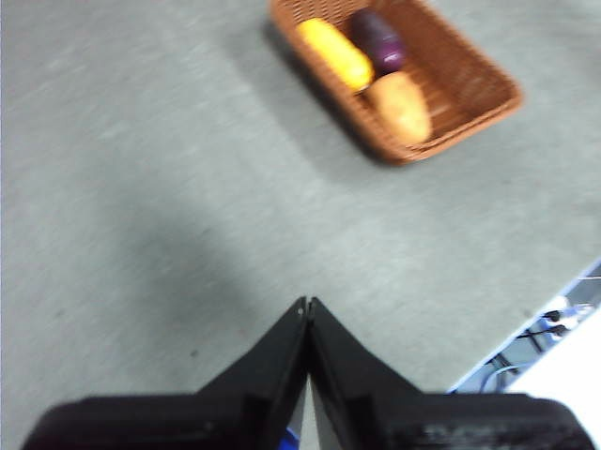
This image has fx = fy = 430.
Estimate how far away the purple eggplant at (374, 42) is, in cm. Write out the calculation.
Physical size ≈ 4.6 cm
Opposite edges: (364, 51), (392, 29)
Apparent size = √((392 − 364)² + (51 − 29)²) = 36 px
Distance from the camera = focal length × physical size ÷ apparent size = 430 × 4.6 ÷ 36 = 54.9 cm
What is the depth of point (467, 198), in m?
0.478
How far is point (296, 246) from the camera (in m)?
0.429
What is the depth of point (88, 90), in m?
0.507
